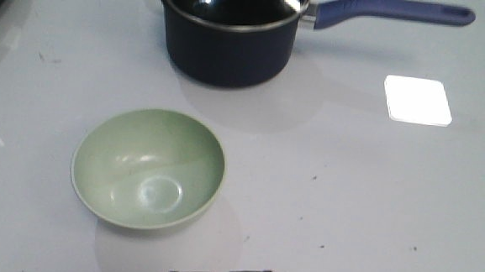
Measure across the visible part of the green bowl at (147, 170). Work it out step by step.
Physical size ≈ 13.3 cm
Edges: (71, 169), (224, 169)
Size in pixels = 224 − 71 = 153 px
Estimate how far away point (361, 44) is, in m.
0.56
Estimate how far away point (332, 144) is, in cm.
45.9
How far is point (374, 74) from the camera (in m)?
0.53
